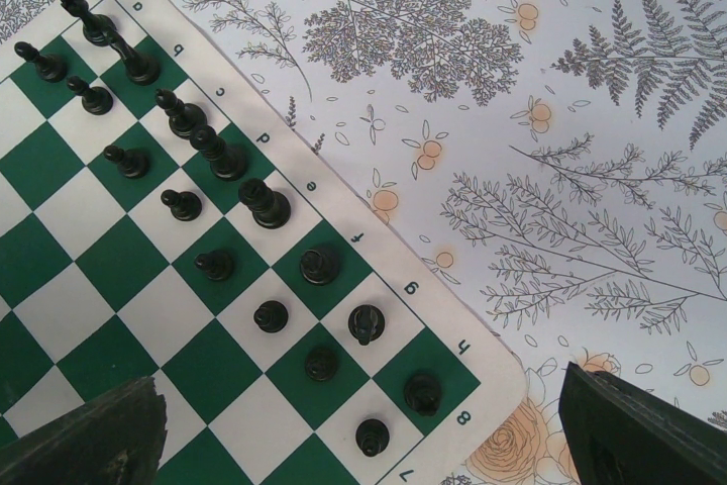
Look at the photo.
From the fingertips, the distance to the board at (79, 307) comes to 194 millimetres.
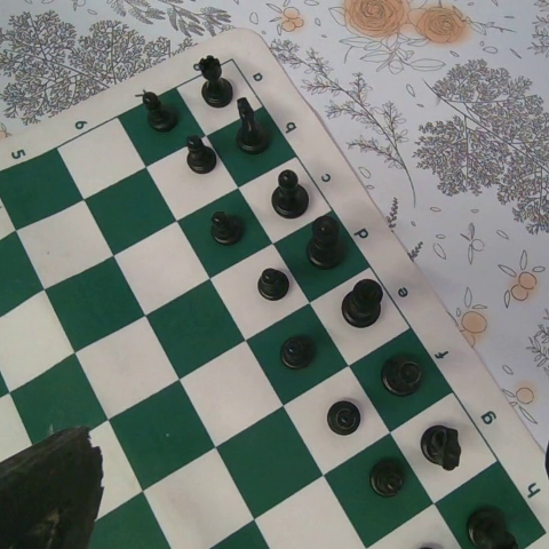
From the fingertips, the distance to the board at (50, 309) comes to 207 millimetres.
